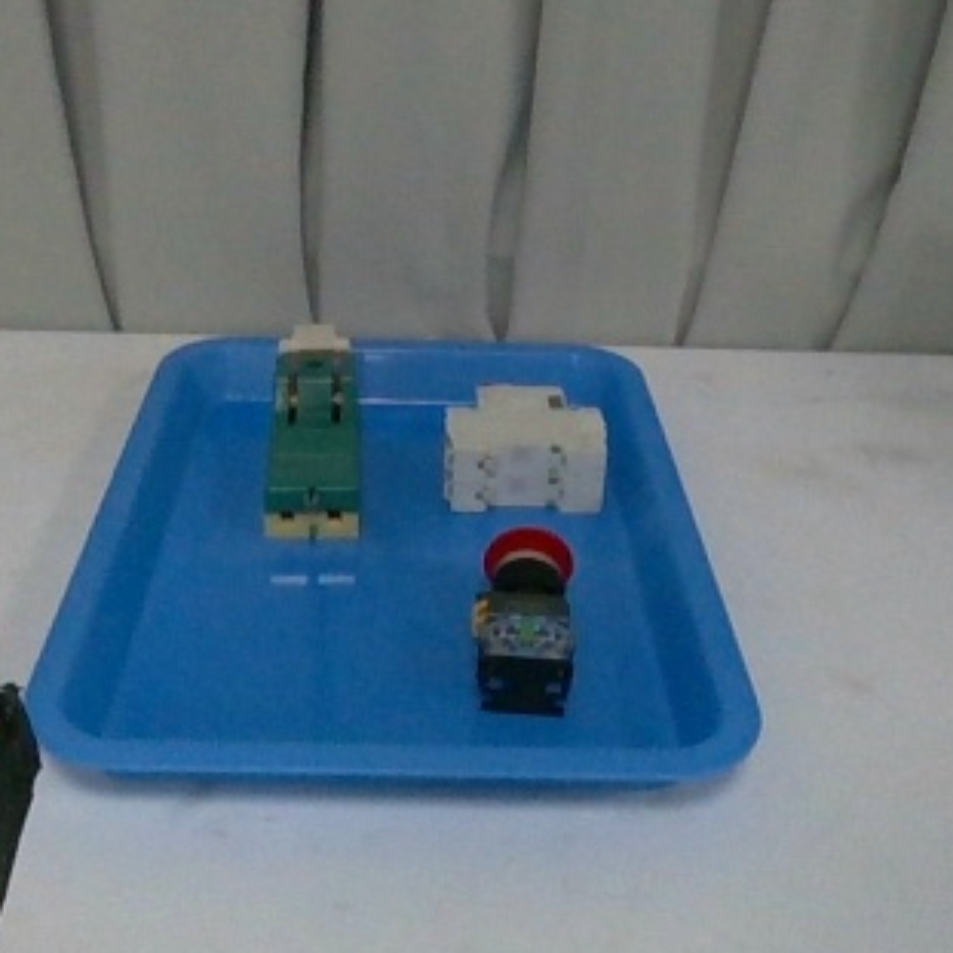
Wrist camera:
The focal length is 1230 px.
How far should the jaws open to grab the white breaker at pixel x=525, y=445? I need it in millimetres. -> 76 millimetres
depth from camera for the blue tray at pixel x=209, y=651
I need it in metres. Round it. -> 0.51 metres
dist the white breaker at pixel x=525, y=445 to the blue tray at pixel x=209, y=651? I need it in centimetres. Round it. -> 18 centimetres
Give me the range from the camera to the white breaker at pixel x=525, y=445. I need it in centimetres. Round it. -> 58 centimetres
